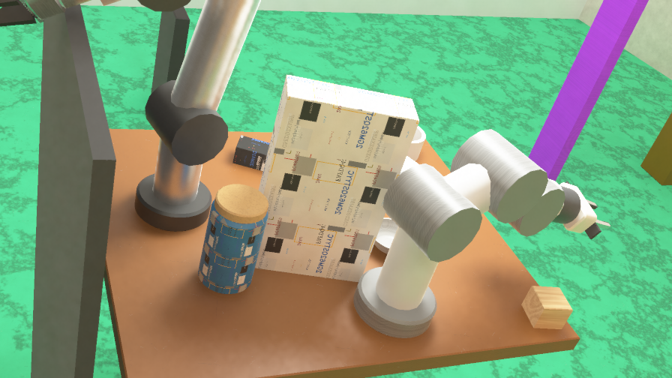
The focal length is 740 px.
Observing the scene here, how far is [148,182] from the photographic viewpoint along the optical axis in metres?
1.164

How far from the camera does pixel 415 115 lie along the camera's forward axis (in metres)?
0.997

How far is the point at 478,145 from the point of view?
1039 millimetres

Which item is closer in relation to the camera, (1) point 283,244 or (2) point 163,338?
(2) point 163,338

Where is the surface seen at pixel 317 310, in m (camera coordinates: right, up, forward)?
(-0.027, -0.176, 1.080)

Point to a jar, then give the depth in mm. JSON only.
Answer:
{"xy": [232, 238], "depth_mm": 993}

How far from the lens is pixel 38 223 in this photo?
134.0 centimetres

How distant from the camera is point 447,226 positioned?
96.3cm

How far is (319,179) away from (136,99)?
1.983m

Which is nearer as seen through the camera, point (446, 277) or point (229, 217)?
point (229, 217)

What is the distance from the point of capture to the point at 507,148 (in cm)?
103.3

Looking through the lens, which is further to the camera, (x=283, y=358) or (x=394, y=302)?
(x=394, y=302)

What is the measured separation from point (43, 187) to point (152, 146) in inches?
7.72

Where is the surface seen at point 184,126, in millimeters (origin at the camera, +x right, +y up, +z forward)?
(-210, 87, 1030)

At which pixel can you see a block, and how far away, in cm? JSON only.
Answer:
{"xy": [547, 307], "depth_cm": 114.8}

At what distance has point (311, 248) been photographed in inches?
43.48

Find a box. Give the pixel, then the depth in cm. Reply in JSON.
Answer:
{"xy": [331, 176], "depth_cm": 103.1}

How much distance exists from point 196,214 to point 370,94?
333 mm

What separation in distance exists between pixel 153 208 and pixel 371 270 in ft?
1.125

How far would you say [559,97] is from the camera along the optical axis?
8.930ft
